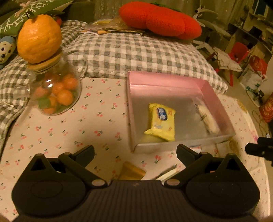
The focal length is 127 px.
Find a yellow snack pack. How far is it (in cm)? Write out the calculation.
Position in the image: (161, 122)
Endpoints: (149, 119), (174, 124)
Span in pixels = √((174 − 149)² + (124 − 119)²) = 25 px
Physical span ≈ 5.4 cm
Depth = focal length × physical span ÷ span in pixels = 127 × 5.4 ÷ 25 = 27.4 cm
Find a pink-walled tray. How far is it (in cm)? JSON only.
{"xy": [164, 80], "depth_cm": 34.3}
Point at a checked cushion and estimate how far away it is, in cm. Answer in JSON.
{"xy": [136, 53], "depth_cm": 33.8}
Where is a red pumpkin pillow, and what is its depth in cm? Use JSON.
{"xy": [160, 18], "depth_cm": 33.0}
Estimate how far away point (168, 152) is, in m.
0.242
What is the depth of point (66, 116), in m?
0.263
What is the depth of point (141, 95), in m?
0.326
